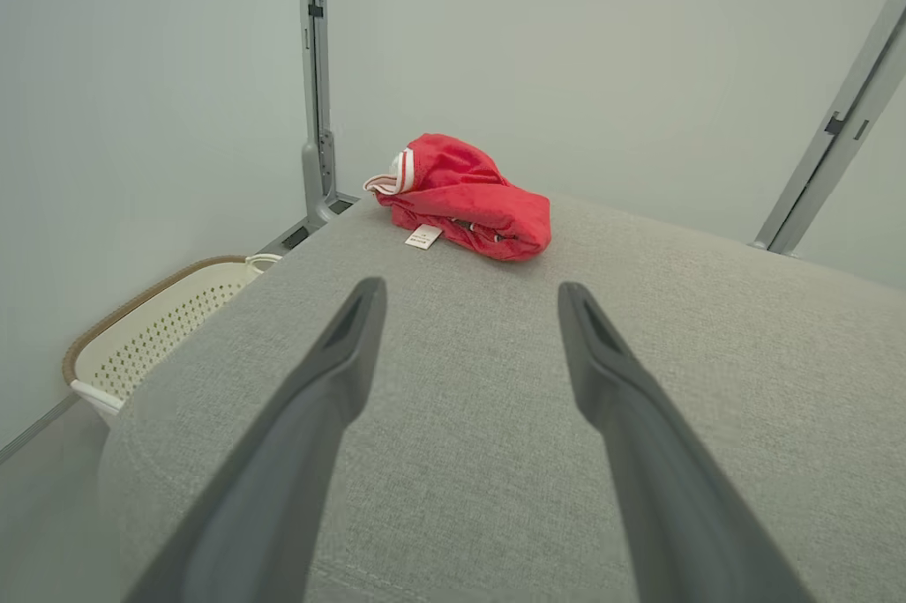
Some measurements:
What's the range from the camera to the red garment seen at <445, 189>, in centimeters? approx. 40.4 centimeters
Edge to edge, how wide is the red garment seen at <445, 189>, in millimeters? approx. 94 millimeters
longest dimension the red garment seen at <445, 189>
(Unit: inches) approx. 6.4 inches
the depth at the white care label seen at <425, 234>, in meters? approx. 0.428 meters
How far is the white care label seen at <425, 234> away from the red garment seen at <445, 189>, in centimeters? approx. 5.0 centimeters
